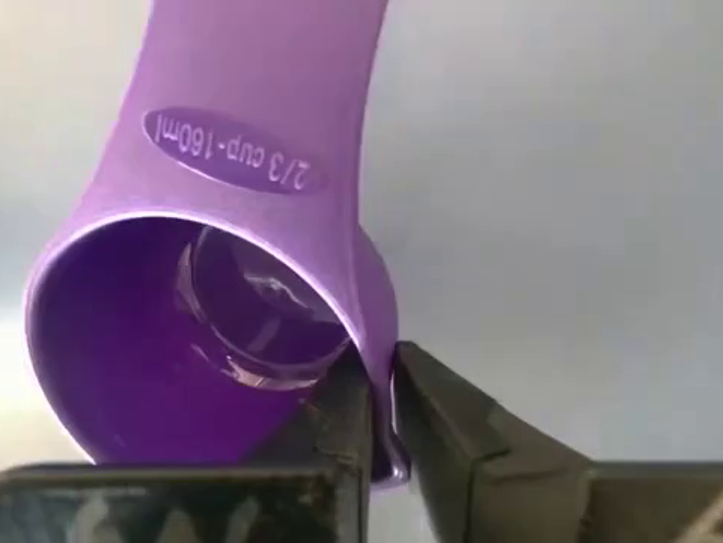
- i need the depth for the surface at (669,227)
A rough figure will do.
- Roughly 0.13 m.
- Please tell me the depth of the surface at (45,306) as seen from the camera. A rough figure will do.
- Roughly 0.09 m.
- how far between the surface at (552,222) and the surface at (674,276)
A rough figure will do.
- Roughly 0.04 m.
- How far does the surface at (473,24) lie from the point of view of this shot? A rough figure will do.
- Roughly 0.13 m.
